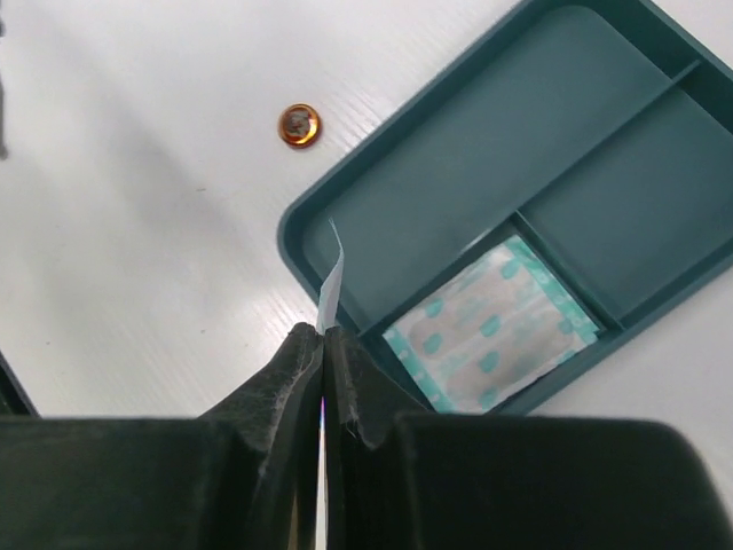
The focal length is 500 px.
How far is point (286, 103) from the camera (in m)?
0.305
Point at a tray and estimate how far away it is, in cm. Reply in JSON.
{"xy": [590, 142], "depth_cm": 25.4}
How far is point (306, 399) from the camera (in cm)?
8.7
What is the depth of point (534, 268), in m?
0.250
